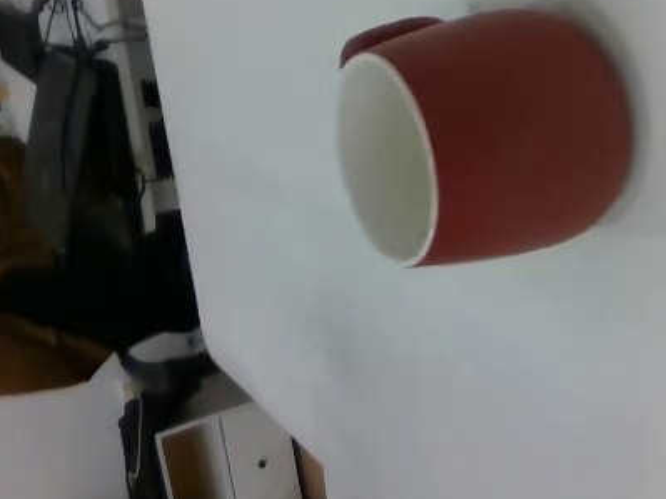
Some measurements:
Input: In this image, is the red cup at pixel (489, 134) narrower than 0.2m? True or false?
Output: True
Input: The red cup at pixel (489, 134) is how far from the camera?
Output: ~33.7cm
